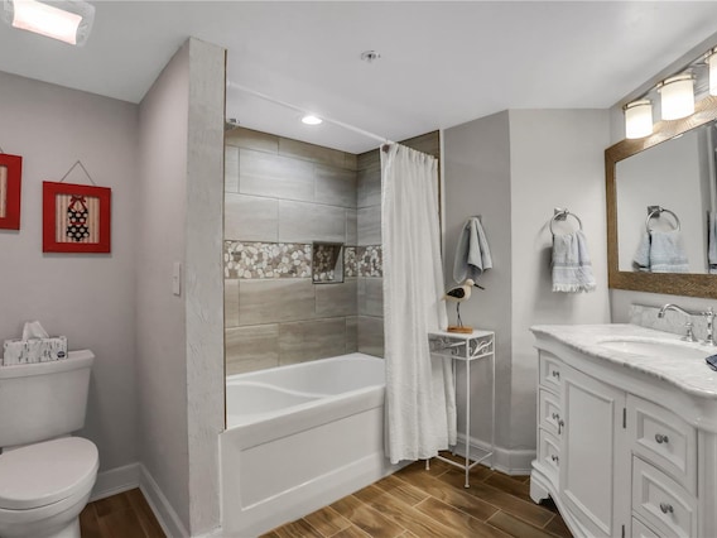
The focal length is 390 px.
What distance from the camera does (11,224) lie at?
6.57 feet

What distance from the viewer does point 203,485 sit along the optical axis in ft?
5.63

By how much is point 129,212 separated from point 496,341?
97.6 inches

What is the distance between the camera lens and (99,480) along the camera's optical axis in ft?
7.26

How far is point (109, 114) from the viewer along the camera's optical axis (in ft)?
7.53

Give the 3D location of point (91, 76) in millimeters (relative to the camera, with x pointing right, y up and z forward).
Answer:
(-1413, 1018, 2044)

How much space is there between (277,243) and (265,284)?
0.34 meters

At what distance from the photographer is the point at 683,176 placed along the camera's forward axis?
201 centimetres

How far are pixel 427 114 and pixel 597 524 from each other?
2.38 metres

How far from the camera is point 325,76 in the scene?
210 centimetres

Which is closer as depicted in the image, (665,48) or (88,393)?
(665,48)

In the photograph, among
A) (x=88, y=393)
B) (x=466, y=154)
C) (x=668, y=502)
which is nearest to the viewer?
(x=668, y=502)

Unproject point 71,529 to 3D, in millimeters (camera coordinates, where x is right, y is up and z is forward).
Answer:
(-1220, -1107, 1640)

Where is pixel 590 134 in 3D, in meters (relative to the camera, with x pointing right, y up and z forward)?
(1.48, 0.86, 2.54)

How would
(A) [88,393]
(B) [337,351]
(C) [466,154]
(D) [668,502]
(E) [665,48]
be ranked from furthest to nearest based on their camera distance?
1. (B) [337,351]
2. (C) [466,154]
3. (A) [88,393]
4. (E) [665,48]
5. (D) [668,502]

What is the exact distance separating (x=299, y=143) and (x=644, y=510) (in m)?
2.97

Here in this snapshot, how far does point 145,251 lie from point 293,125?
4.40 feet

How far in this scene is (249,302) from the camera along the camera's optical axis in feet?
9.49

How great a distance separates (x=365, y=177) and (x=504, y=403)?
7.00 feet

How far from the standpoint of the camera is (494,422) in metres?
2.62

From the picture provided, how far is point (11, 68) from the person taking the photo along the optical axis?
6.45ft

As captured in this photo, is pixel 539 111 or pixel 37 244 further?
pixel 539 111

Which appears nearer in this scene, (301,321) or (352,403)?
(352,403)
